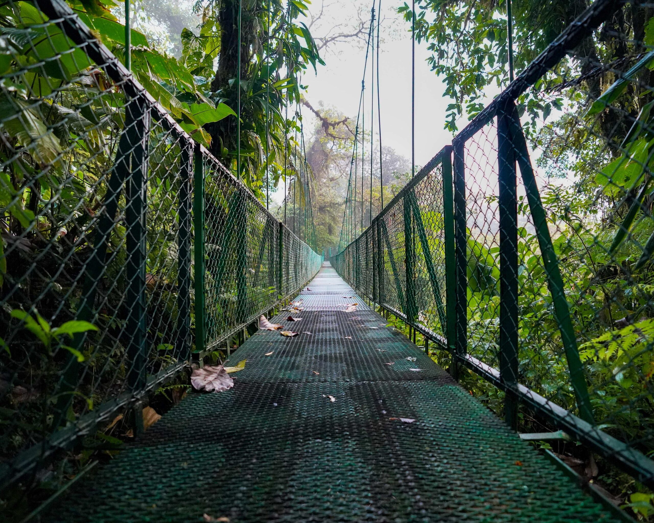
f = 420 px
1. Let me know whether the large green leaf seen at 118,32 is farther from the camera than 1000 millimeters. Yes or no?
Yes
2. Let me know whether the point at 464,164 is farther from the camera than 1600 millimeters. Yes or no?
Yes
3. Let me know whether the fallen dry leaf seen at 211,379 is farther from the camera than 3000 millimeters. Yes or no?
No
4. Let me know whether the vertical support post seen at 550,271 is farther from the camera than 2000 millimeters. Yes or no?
No
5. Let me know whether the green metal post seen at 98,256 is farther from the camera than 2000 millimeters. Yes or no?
No
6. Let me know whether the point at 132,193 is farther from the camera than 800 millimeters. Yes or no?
Yes
